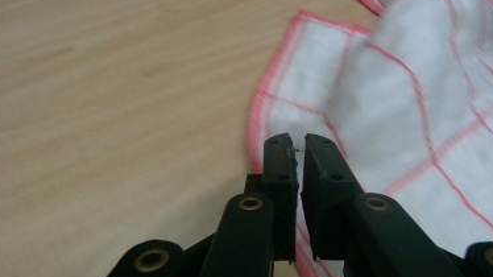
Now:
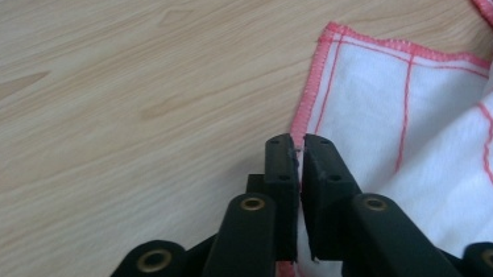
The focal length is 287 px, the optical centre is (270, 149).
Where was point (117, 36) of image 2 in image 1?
[125, 25]
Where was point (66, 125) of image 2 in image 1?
[88, 81]
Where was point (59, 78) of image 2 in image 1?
[82, 52]
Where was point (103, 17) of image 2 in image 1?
[114, 13]
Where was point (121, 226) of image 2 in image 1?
[130, 138]
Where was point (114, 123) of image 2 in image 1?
[123, 79]
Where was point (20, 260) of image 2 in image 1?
[59, 159]
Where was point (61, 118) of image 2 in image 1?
[84, 76]
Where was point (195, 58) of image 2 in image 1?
[183, 39]
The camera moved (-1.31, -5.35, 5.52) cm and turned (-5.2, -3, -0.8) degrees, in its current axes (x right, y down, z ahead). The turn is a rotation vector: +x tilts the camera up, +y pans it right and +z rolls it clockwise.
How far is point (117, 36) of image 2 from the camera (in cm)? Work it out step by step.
Match in image 1: (125, 25)
Lens distortion: small
With the camera's turn undone = (125, 25) rotated by (5.2, 3, 0.8) degrees = (139, -6)
Parallax in y = -6 - 36 = -42 px
Pixels from centre = -6 - 149 = -155 px
Depth = (focal length * move down - pixels from centre * move ahead) / parallax = (287 * (-5.35) - (-155) * 5.52) / (-42) = (-1535.45 - (-855.6)) / (-42) = -679.85 / (-42) = 16.2 cm
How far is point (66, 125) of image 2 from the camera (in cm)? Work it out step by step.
Match in image 1: (88, 81)
Lens distortion: small
With the camera's turn undone = (88, 81) rotated by (5.2, 3, 0.8) degrees = (105, 53)
Parallax in y = 53 - 125 = -72 px
Pixels from centre = 53 - 149 = -96 px
Depth = (focal length * move down - pixels from centre * move ahead) / parallax = (287 * (-5.35) - (-96) * 5.52) / (-72) = (-1535.45 - (-529.92)) / (-72) = -1005.53 / (-72) = 14.0 cm
